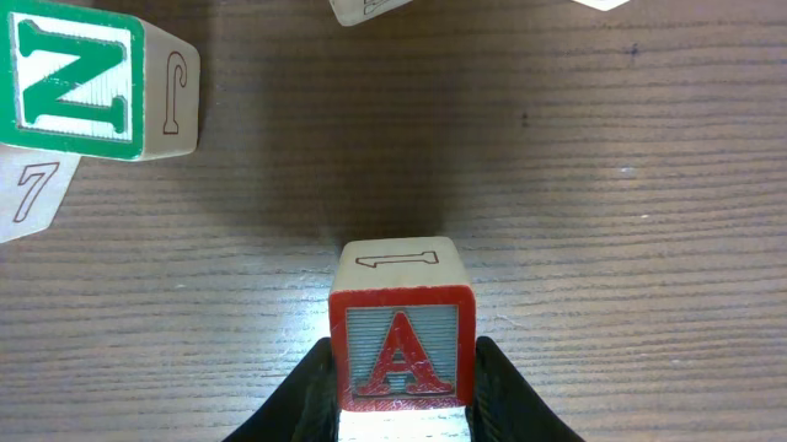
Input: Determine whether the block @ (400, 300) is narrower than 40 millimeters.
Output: yes
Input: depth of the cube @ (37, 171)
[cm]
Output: Somewhere near 9.8 centimeters.
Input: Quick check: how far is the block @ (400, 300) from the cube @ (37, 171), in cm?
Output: About 9.6 centimeters, straight-line.
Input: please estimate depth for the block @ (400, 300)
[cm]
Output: 8.1 centimeters.
